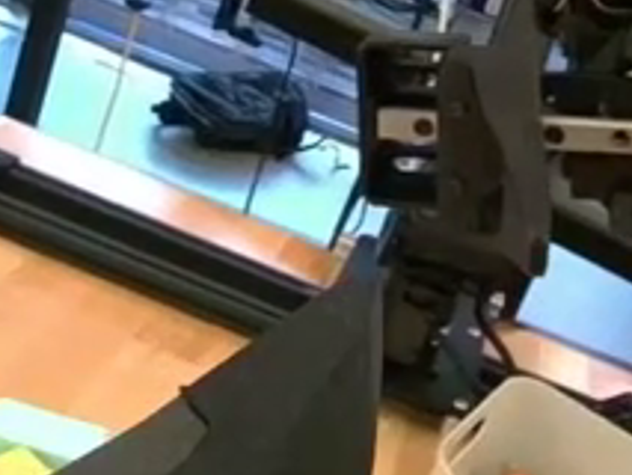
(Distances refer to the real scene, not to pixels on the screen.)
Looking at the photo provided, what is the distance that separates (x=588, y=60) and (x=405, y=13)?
0.827 m

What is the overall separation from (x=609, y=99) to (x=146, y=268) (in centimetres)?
47.4

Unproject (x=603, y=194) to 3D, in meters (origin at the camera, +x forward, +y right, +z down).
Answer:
(0.306, 0.095, -0.014)

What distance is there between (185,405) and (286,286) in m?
0.672

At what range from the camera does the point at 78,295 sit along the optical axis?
27.10 inches

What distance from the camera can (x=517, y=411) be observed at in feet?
1.975

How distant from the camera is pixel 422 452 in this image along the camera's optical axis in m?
0.649

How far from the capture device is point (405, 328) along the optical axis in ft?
2.202

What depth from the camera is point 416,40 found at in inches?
11.89

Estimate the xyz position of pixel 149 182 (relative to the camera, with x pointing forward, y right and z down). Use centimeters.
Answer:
(84.2, -13.6, -4.8)

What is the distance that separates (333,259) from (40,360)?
28.6cm

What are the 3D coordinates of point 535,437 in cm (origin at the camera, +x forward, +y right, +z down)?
(60.8, 14.1, 12.7)

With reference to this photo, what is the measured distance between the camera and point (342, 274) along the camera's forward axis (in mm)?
794

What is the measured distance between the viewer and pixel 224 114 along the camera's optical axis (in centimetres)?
309.3

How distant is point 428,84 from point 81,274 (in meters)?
0.459

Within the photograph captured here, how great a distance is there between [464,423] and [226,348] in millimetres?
199

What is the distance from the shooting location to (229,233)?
0.811 m

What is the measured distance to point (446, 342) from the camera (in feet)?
2.280
